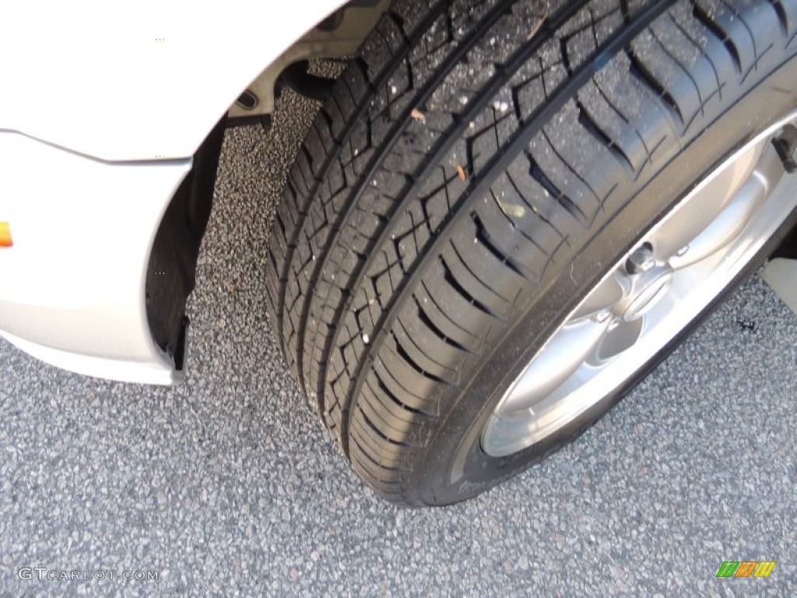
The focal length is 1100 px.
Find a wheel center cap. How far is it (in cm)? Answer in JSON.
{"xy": [646, 293], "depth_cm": 109.9}
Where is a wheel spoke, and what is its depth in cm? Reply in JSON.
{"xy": [733, 212], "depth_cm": 112.4}
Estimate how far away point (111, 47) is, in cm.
75.3
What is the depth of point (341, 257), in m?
0.921
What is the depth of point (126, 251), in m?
0.846
